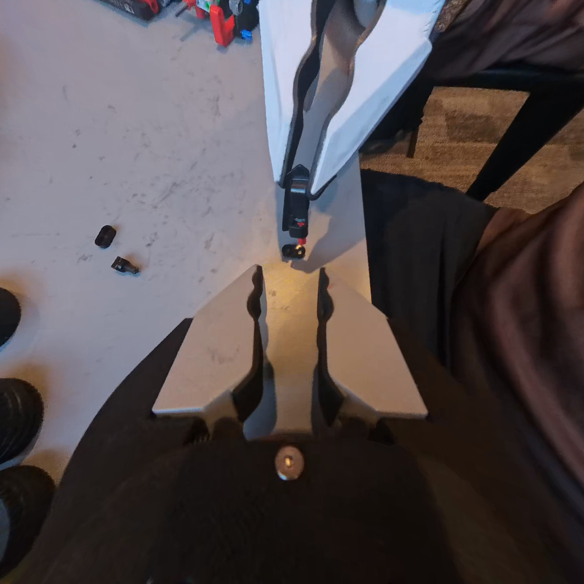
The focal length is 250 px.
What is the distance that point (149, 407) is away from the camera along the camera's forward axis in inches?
2.51

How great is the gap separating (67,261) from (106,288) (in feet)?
0.109

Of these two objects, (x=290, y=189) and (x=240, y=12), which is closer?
(x=290, y=189)

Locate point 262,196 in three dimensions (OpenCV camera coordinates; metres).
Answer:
(-0.021, -0.068, 0.174)

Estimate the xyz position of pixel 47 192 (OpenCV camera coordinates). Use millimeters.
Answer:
(-171, -69, 171)

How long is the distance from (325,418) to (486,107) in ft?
5.073

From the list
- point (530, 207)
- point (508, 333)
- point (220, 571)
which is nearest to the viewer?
point (220, 571)

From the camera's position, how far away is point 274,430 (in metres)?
0.136

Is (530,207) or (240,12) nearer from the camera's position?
(240,12)

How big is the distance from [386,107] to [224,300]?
10.0 cm

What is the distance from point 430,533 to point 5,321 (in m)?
0.213

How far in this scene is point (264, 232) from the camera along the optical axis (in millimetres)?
167

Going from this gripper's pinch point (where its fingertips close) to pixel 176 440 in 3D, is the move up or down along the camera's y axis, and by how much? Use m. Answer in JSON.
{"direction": "down", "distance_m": 0.050}

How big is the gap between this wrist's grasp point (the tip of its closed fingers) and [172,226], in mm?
87

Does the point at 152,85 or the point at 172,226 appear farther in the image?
the point at 152,85

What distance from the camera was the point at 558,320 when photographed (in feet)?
0.517

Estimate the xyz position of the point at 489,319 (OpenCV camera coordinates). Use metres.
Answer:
(0.157, 0.022, 0.195)

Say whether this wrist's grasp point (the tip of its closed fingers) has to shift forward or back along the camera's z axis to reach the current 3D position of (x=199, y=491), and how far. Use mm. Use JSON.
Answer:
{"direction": "back", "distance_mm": 106}

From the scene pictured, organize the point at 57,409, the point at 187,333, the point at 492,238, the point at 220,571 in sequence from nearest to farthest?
the point at 220,571
the point at 187,333
the point at 57,409
the point at 492,238

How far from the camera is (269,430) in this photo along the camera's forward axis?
13.5cm

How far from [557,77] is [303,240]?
275mm

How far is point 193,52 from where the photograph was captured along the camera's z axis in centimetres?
20.8

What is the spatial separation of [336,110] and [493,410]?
22.5 cm

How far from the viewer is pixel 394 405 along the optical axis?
64 mm

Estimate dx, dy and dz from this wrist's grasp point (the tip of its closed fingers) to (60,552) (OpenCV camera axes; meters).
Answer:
(-0.039, 0.060, -0.110)

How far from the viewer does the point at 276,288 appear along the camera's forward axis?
0.157m

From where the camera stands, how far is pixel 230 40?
8.28 inches
